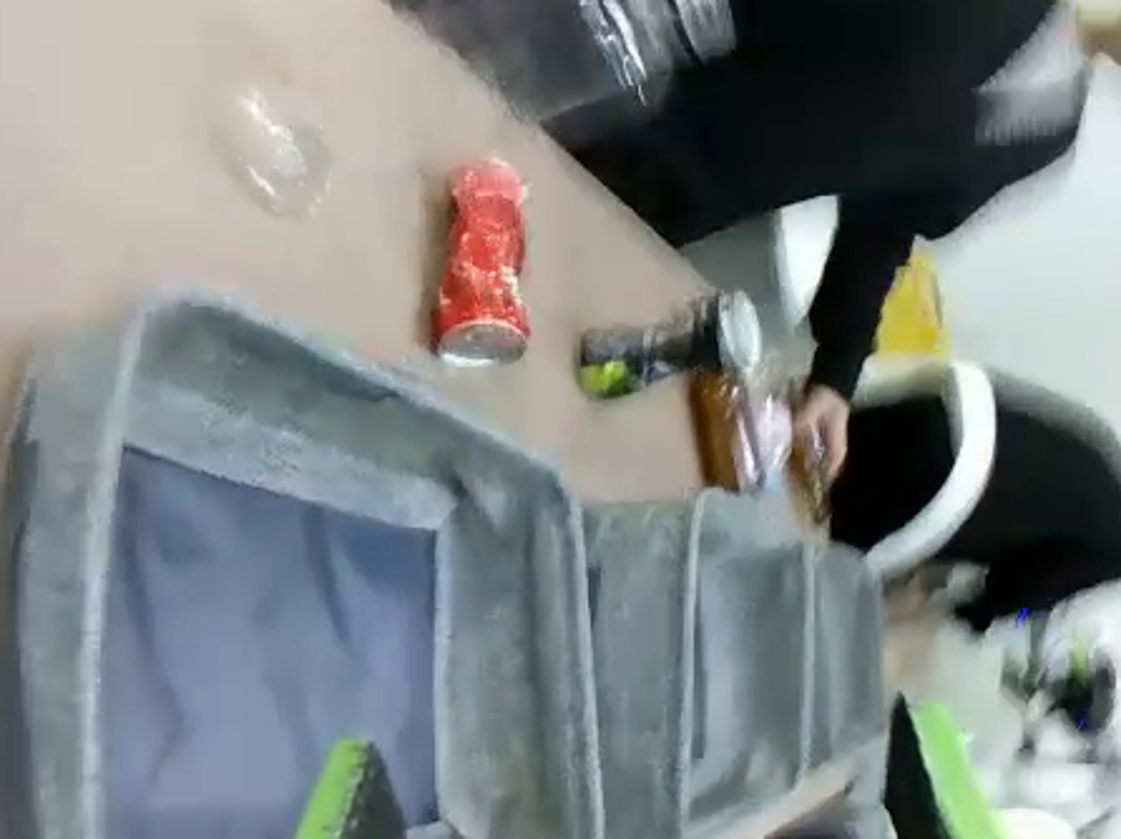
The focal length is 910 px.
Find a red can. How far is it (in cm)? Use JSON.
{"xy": [481, 262], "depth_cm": 50.5}
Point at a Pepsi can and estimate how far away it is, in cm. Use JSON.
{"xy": [669, 347], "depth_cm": 63.4}
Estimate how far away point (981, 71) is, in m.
0.80
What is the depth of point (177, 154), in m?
0.35
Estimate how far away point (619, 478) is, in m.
0.70
